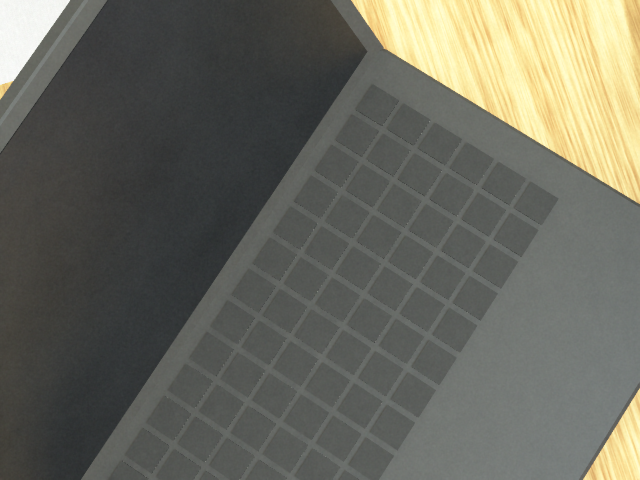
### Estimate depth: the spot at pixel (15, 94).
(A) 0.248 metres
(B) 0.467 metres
(B) 0.467 metres

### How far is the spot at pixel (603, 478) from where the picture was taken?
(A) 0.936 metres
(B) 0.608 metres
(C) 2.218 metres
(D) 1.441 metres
(B) 0.608 metres

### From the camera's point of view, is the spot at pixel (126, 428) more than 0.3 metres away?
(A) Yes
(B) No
(A) Yes

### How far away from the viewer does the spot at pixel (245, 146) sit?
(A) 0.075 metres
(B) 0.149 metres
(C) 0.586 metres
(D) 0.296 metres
(C) 0.586 metres

